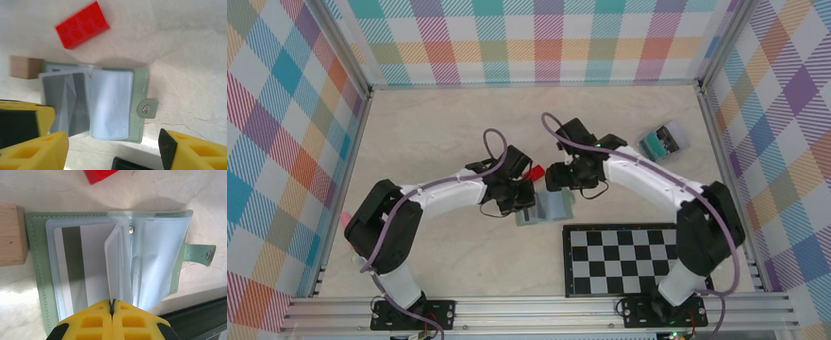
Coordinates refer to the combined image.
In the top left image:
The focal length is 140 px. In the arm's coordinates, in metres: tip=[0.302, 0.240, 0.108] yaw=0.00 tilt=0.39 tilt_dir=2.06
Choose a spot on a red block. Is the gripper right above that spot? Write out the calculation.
Red block: pixel (82, 25)
Spot straight below the gripper: (127, 104)
Error right in the image ~ -0.053 m
Error up in the image ~ 0.101 m
Image right, in the arm's axes = (cos(yaw), sin(yaw)) = (cos(0.00), sin(0.00)) = (1.000, 0.000)
Image up, in the arm's axes = (-sin(yaw), cos(yaw)) = (0.000, 1.000)
Move = error right * image right + error up * image up = -0.053 * (1.000, 0.000) + 0.101 * (0.000, 1.000) = (-0.053, 0.101) m
Target = tip + move = (0.302, 0.240) + (-0.053, 0.101) = (0.249, 0.341) m
Length of the move = sqrt((-0.053)**2 + 0.101**2) = 0.114 m
Lined up (within 0.02 m)? 0.114 >= 0.02, so no
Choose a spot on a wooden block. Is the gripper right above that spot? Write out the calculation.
Wooden block: pixel (25, 67)
Spot straight below the gripper: (127, 104)
Error right in the image ~ -0.134 m
Error up in the image ~ 0.051 m
Image right, in the arm's axes = (cos(yaw), sin(yaw)) = (cos(0.00), sin(0.00)) = (1.000, 0.000)
Image up, in the arm's axes = (-sin(yaw), cos(yaw)) = (0.000, 1.000)
Move = error right * image right + error up * image up = -0.134 * (1.000, 0.000) + 0.051 * (0.000, 1.000) = (-0.134, 0.051) m
Target = tip + move = (0.302, 0.240) + (-0.134, 0.051) = (0.168, 0.291) m
Length of the move = sqrt((-0.134)**2 + 0.051**2) = 0.143 m
Lined up (within 0.02 m)? 0.143 >= 0.02, so no
